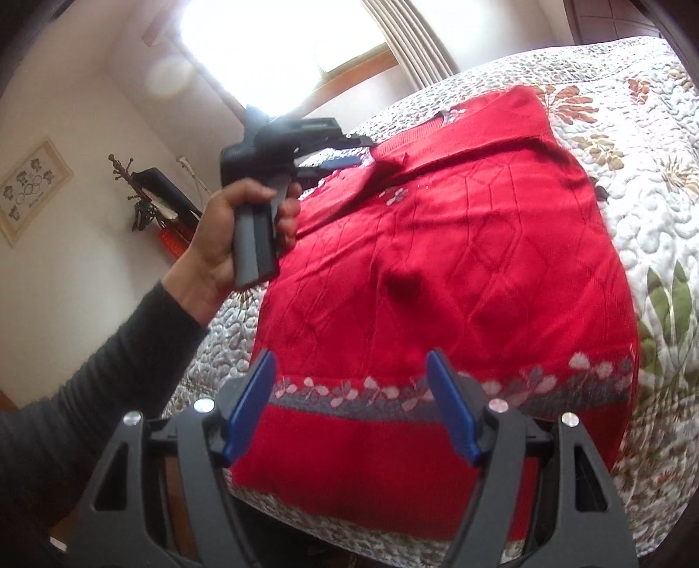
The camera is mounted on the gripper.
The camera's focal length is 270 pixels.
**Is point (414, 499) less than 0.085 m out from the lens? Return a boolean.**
false

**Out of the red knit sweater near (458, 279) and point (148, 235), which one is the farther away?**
That would be point (148, 235).

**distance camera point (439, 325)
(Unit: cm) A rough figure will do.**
Depth: 18 cm.

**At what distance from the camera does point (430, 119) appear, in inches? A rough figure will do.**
16 in, roughly.

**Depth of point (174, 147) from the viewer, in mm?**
2085 mm or so.

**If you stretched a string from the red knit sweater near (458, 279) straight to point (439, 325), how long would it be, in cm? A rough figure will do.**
4 cm

